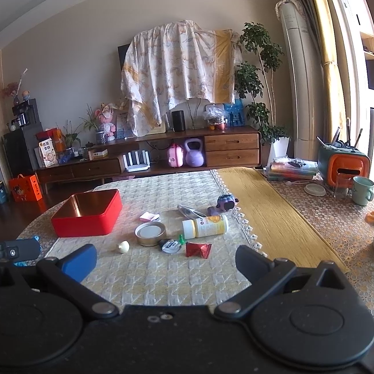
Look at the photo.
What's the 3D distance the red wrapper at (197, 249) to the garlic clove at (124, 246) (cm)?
approx 16.8 cm

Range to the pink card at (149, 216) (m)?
0.607 m from the camera.

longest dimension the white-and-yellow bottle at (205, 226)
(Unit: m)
0.105 m.

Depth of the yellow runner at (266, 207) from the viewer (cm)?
It's roughly 57.1 cm from the lens.

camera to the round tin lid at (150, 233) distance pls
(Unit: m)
I'd estimate 0.510 m.

